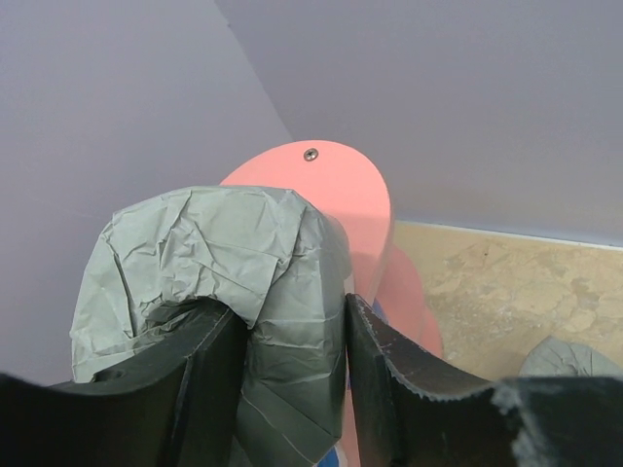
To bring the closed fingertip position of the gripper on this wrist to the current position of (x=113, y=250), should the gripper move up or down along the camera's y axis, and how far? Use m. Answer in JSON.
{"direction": "up", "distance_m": 0.020}

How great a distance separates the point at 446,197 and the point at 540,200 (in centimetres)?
13.3

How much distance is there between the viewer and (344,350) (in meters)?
0.129

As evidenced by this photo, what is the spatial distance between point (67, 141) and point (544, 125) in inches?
19.26

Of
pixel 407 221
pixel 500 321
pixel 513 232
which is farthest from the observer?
pixel 407 221

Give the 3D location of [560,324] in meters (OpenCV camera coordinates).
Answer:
(0.329, 0.119, 0.510)

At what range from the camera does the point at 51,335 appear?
0.337 m

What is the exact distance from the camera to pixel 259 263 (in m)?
0.113

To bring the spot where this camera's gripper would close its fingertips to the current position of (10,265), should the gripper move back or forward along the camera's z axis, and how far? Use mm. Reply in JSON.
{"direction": "forward", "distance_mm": 156}

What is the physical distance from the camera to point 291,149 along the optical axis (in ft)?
1.115

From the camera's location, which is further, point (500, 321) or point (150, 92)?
point (500, 321)

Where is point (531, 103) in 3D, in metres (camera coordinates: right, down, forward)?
(0.234, -0.145, 0.411)

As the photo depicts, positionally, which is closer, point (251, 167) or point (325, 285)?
point (325, 285)

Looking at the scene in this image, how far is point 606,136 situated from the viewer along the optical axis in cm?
41.0

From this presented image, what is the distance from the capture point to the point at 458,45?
386 millimetres

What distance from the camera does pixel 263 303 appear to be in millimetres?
112

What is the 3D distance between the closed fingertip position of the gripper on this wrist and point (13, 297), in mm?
293

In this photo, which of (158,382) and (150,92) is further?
(150,92)

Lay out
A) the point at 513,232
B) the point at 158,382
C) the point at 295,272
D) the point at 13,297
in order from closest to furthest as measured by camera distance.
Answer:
1. the point at 158,382
2. the point at 295,272
3. the point at 13,297
4. the point at 513,232

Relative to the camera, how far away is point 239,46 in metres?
0.488

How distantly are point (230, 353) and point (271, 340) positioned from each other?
13 mm

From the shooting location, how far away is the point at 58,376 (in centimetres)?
34.7

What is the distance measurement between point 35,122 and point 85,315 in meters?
0.274

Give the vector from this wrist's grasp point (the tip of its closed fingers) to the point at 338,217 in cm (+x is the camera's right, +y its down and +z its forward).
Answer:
(2.3, -3.9, 13.4)

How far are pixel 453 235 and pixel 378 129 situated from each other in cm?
22.9

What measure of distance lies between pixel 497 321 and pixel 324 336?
507mm

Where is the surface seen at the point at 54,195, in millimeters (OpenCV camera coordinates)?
(-228, -36, 325)
